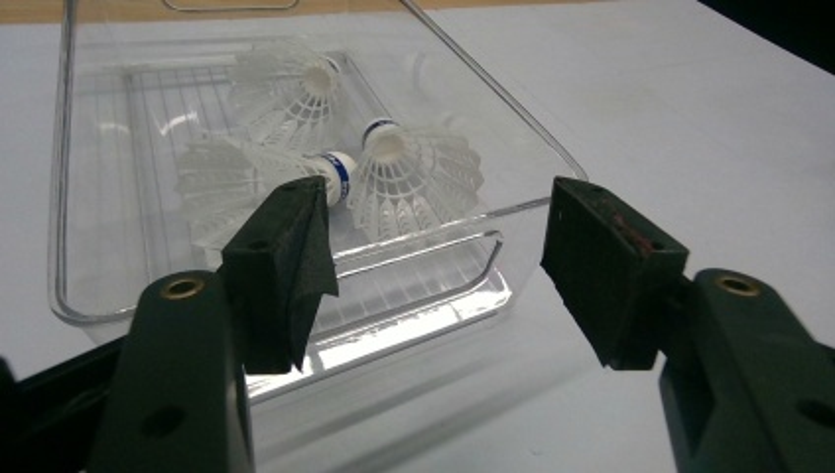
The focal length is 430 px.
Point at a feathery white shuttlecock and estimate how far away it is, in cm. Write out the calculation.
Pixel: (221, 190)
Opposite edges: (184, 203), (342, 153)
Size in pixels = sqrt((342 - 184)**2 + (203 - 153)**2) = 166 px
Actual size ~ 7.4 cm
Depth = focal length * actual size / size in pixels = 430 * 7.4 / 166 = 19.2 cm
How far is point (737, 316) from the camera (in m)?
0.064
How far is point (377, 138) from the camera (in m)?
0.225
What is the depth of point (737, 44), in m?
0.498
